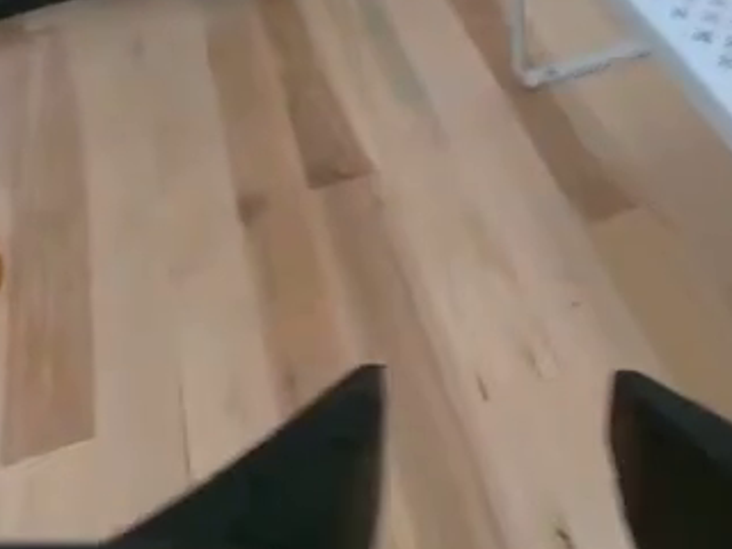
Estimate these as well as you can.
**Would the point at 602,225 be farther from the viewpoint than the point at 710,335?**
yes

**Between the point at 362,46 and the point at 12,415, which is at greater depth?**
point at 362,46

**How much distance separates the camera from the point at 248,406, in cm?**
35

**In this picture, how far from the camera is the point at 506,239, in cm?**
38

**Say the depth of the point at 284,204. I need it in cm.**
43

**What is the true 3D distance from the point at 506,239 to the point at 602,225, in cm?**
5

